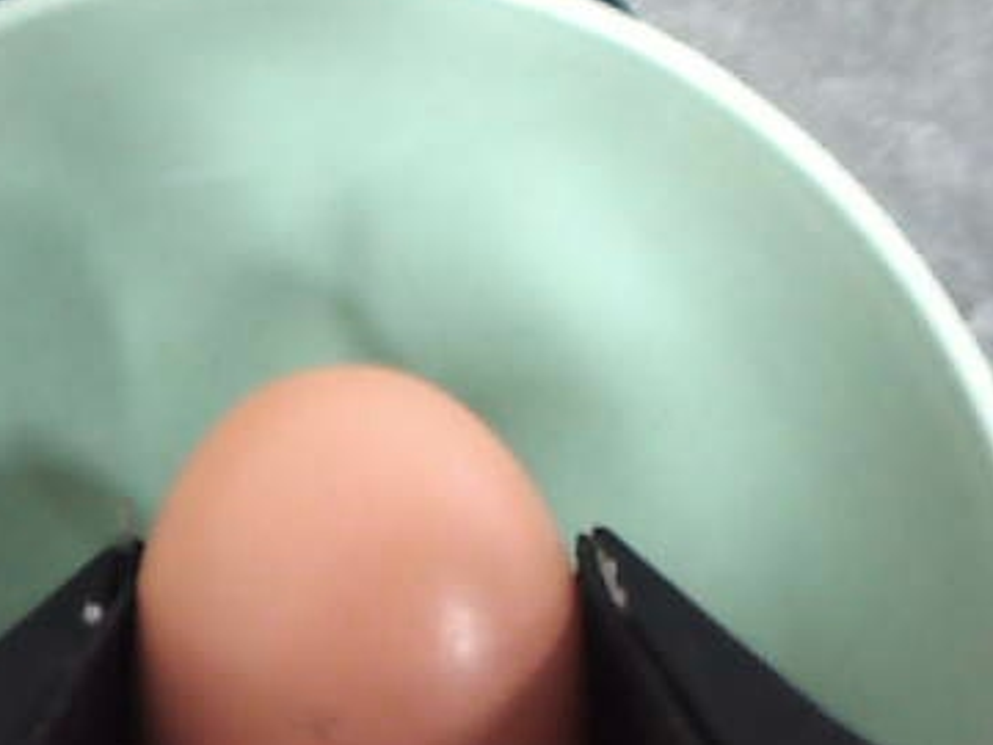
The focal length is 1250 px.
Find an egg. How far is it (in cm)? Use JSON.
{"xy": [365, 732], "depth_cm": 9.3}
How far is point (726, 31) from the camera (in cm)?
21.0
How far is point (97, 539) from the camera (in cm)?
16.9
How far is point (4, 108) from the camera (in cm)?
13.2
